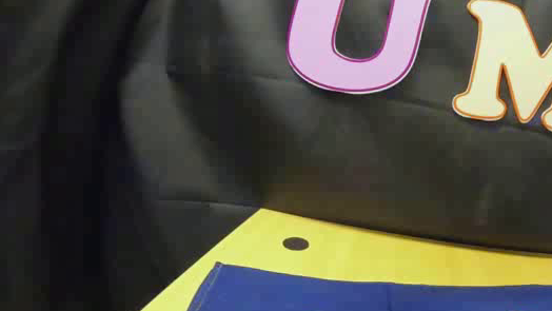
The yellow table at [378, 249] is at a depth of 23.2 inches.
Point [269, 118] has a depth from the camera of 27.9 inches.
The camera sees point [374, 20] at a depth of 23.7 inches.
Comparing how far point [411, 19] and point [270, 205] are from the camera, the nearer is point [411, 19].
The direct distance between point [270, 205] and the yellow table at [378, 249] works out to 10.6 inches.
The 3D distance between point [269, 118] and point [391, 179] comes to 11.5 inches.
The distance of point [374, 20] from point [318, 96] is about 8.0 inches.
